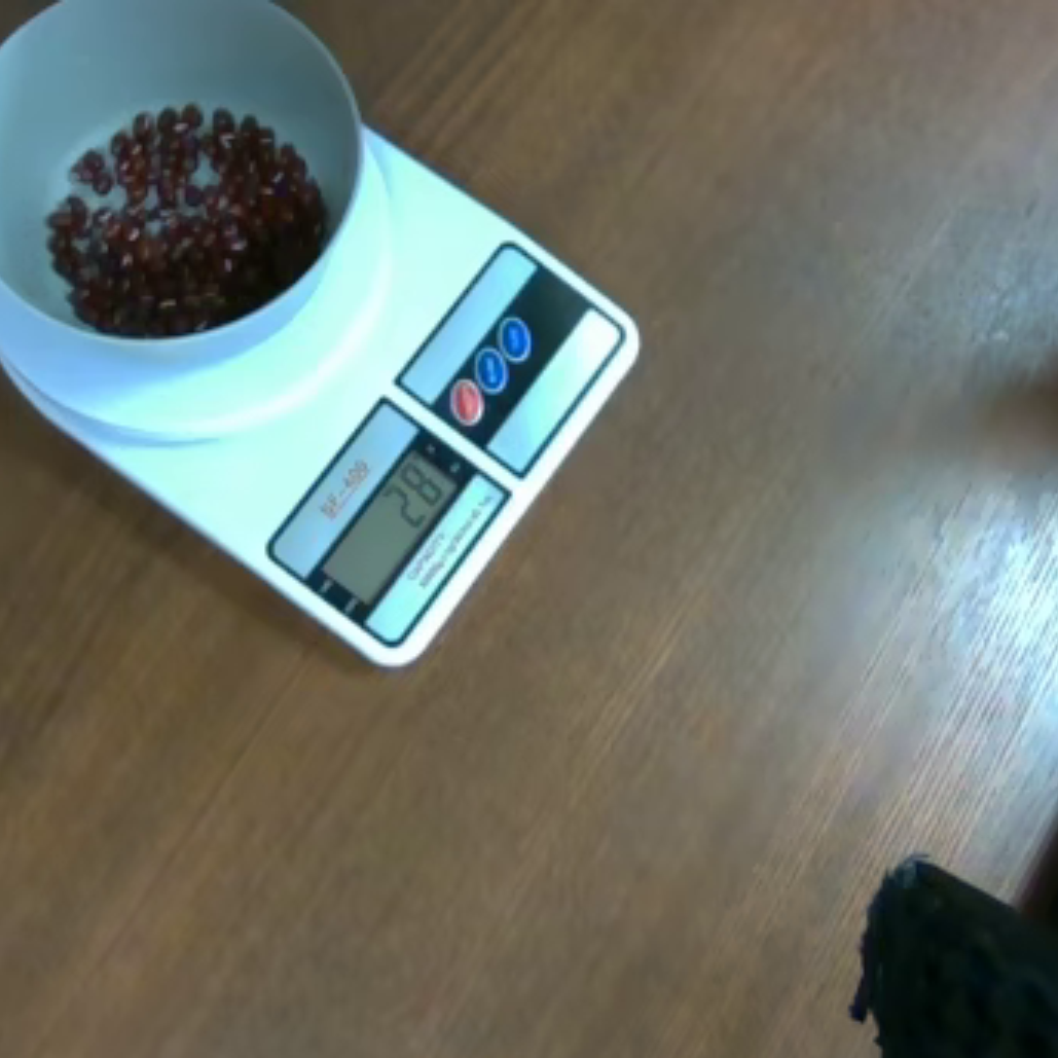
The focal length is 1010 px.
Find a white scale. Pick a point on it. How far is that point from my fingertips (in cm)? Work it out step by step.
Where the fingertips would meet: pixel (408, 912), depth: about 9.5 cm
White scale: pixel (359, 476), depth: about 34.1 cm
Ahead = object depth - fingertip depth = 34.1 - 9.5 = 24.6 cm
Right of the fingertips: about -1.9 cm
Down from the fingertips: about -6.1 cm
Distance = sqrt(ahead^2 + right^2 + down^2) = sqrt(24.6^2 + (-1.9)^2 + (-6.1)^2) = 25.4 cm
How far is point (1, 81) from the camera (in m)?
0.301
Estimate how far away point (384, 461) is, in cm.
34.3
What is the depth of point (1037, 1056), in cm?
7.4
